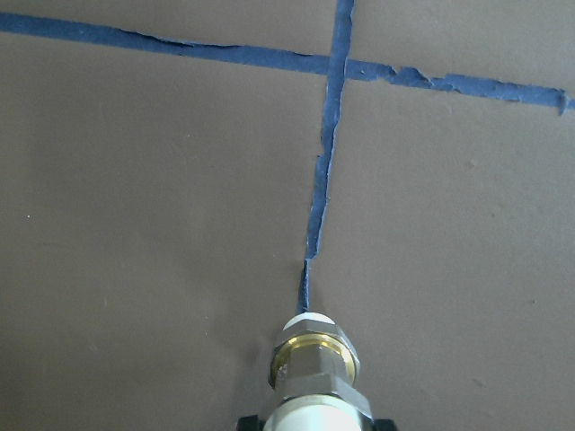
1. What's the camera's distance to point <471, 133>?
22.8 cm
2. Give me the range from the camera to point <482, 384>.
24.2 cm
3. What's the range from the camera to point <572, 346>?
24.1 cm
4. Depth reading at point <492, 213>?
23.3 cm
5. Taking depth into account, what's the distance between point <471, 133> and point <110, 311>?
22.2 cm
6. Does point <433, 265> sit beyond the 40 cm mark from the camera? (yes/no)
no
